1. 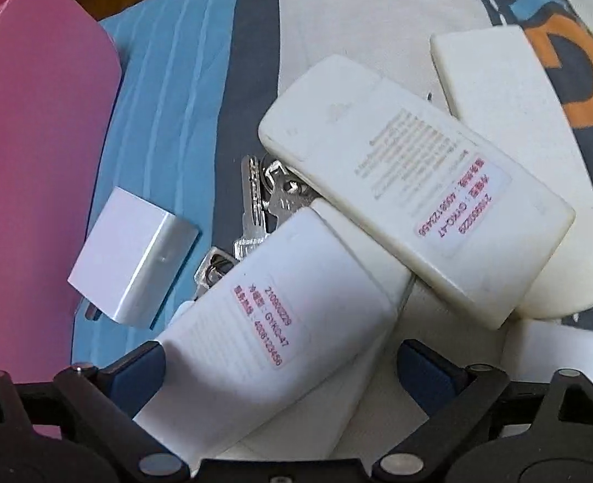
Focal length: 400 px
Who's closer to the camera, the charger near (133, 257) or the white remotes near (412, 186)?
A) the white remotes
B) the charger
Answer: A) the white remotes
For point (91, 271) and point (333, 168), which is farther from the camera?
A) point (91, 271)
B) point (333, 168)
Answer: A) point (91, 271)
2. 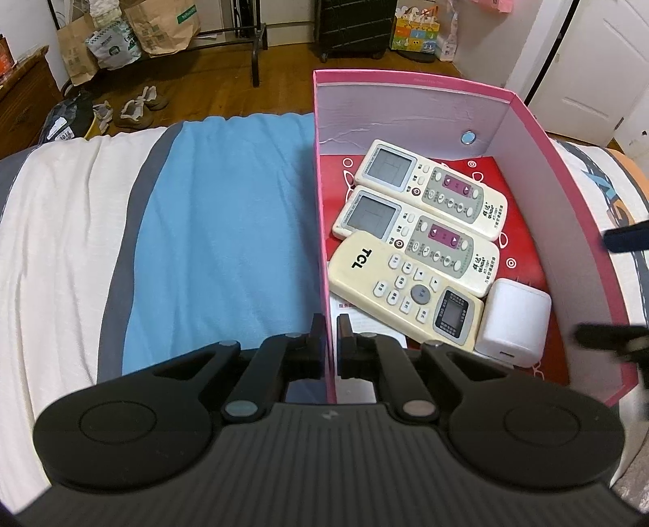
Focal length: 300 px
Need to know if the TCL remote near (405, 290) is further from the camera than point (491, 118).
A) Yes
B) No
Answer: B) No
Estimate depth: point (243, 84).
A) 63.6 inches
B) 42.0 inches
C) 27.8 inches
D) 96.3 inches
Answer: B) 42.0 inches
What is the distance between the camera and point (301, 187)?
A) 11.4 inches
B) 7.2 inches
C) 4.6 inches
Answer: A) 11.4 inches
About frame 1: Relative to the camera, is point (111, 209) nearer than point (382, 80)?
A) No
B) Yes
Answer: A) No
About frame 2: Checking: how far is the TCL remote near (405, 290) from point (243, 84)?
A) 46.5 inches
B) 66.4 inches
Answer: A) 46.5 inches
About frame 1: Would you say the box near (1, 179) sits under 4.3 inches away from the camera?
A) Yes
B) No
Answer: B) No
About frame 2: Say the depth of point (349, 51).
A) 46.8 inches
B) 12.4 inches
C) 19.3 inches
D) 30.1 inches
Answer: A) 46.8 inches
